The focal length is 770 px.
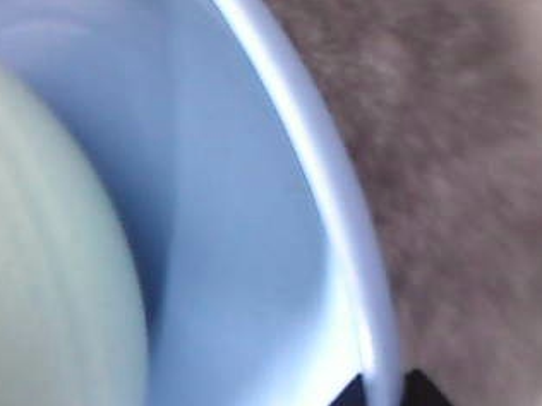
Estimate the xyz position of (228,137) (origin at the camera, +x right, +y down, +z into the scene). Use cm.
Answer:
(-0.7, -1.2, 14.0)

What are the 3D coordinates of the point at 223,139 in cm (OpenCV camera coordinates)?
(-0.8, -1.1, 14.1)

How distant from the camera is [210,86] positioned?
5.49 inches

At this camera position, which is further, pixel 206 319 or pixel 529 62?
pixel 206 319

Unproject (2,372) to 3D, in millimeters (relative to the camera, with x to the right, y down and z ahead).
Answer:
(-34, 22, 106)

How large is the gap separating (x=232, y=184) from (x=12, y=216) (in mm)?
40

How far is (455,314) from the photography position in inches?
5.23

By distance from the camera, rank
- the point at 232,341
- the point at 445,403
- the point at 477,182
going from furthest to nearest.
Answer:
the point at 232,341
the point at 477,182
the point at 445,403

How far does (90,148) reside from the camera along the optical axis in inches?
6.32

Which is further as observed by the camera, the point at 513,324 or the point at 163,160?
the point at 163,160

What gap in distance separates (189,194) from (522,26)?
0.07m

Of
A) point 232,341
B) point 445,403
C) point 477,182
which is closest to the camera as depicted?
point 445,403

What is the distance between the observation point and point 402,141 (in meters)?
0.13

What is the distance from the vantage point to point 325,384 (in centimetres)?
13.8

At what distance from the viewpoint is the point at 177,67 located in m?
0.14

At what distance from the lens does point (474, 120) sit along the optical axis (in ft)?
0.41

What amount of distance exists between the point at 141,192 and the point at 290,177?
0.04 m

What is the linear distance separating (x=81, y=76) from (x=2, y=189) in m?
0.05

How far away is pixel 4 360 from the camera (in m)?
0.11

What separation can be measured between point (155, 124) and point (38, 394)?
58 mm

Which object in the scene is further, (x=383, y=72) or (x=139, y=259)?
(x=139, y=259)

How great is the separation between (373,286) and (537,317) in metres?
0.03

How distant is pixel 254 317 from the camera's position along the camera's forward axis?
145 millimetres
